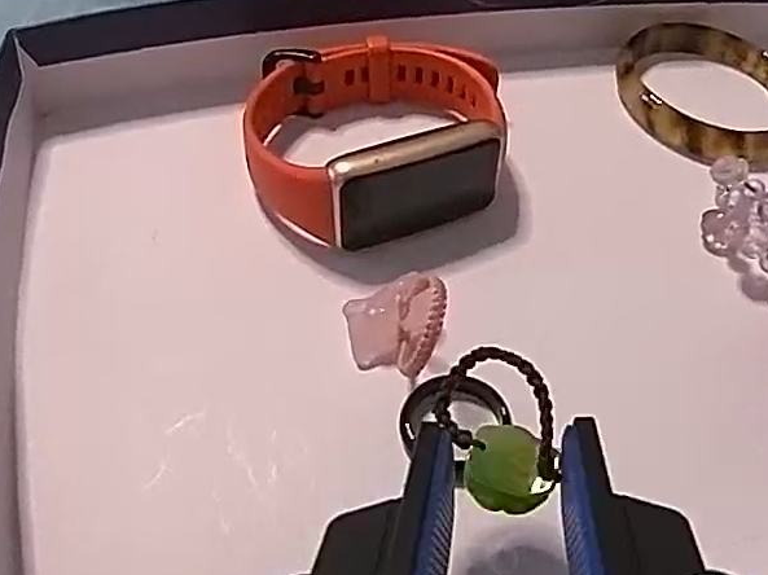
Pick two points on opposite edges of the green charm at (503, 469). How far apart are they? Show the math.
Physical span ≈ 1.6 cm
Endpoints: (490, 424), (516, 513)
Span in pixels = √((516 - 490)² + (513 - 424)²) = 93 px
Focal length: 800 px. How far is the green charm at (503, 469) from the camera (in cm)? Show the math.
Distance from the camera = focal length · physical span / span in pixels = 800 · 1.6 / 93 = 13.8 cm
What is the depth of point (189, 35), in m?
0.207
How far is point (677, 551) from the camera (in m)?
0.092
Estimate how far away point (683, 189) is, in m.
0.219
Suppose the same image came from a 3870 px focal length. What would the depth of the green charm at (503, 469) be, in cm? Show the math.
Distance from the camera = focal length · physical span / span in pixels = 3870 · 1.6 / 93 = 66.6 cm
